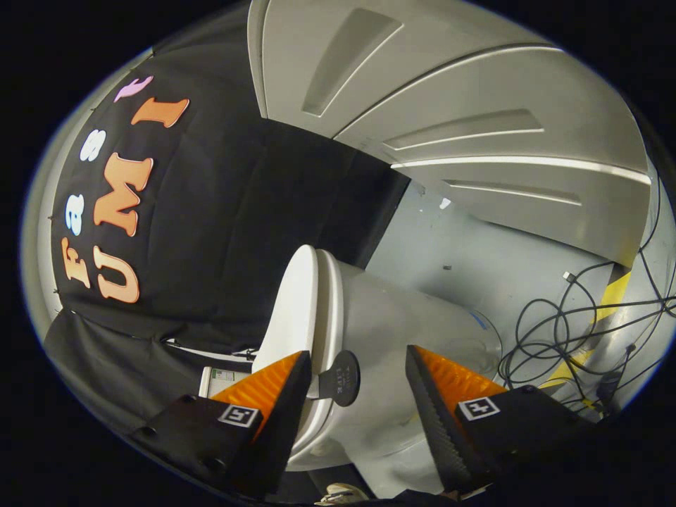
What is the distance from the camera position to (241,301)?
1229 millimetres

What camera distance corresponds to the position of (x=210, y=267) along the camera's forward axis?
3.415 ft

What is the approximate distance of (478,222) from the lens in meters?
0.554

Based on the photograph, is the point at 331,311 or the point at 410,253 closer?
the point at 331,311

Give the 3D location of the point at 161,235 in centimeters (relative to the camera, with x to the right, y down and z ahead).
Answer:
(-83.3, -10.7, 85.1)

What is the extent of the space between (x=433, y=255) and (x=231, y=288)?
3.350 feet

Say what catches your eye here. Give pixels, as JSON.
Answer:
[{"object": "white toilet", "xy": [391, 317]}]

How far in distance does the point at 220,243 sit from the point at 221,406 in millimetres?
1071

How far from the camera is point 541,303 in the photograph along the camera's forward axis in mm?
337

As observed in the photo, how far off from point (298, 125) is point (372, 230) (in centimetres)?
95.6

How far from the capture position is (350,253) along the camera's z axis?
130.3 cm

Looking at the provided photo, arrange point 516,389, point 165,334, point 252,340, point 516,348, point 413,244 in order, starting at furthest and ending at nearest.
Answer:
point 252,340 → point 165,334 → point 413,244 → point 516,348 → point 516,389

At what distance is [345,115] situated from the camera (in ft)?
0.798

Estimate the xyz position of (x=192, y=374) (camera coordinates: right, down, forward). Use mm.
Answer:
(-830, 745, 919)

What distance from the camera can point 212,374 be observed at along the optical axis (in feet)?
1.524

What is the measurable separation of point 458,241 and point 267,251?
2.828 ft

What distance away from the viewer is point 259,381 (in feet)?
0.330
